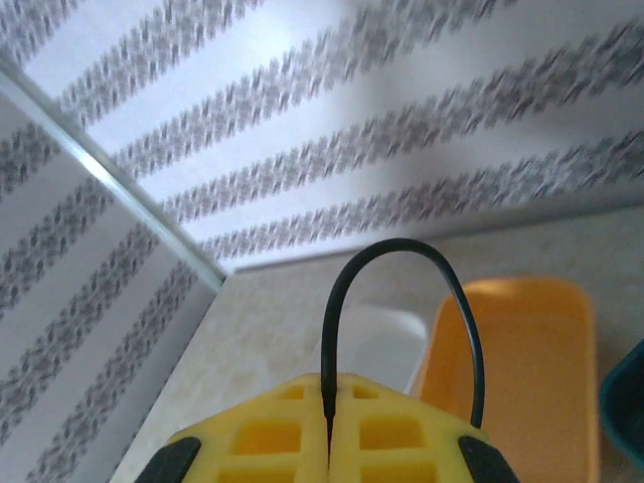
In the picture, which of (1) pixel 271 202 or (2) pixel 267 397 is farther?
(1) pixel 271 202

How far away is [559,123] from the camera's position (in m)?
0.490

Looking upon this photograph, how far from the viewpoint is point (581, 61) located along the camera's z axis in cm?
43.4

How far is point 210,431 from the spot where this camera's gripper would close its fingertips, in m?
0.034

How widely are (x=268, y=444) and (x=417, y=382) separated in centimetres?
40.3

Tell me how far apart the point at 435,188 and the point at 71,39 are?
24.81 inches

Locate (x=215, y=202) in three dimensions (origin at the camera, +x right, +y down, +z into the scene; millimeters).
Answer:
(-222, -90, 827)

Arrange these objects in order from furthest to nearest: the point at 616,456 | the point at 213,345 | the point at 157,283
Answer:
the point at 157,283 > the point at 213,345 > the point at 616,456

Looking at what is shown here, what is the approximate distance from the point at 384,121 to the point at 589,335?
0.366m

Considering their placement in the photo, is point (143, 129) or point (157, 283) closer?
point (143, 129)

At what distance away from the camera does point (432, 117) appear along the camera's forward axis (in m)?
0.539

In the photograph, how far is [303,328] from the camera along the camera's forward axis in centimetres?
70.5

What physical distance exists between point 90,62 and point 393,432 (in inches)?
30.94

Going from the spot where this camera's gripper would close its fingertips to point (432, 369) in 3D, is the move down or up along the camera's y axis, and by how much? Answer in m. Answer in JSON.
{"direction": "down", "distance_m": 0.107}

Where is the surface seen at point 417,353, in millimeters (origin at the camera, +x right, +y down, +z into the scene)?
(129, 147, 537)

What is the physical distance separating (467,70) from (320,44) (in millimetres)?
190

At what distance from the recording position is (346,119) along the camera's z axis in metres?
0.583

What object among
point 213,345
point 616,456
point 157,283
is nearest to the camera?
point 616,456

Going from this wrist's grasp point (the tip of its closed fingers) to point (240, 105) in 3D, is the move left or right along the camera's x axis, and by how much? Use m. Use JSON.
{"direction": "left", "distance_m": 0.129}

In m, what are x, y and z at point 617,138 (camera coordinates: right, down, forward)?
(0.362, -0.132, 0.481)

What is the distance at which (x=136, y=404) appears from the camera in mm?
823

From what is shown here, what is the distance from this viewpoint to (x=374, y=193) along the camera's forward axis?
26.46 inches

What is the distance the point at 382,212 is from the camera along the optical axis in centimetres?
69.7

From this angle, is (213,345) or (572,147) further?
(213,345)

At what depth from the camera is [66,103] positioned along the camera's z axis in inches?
29.25

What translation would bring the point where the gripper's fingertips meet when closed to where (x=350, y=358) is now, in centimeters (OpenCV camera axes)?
(4.2, 13.4, 50.0)

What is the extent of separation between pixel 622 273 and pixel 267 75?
53.1 centimetres
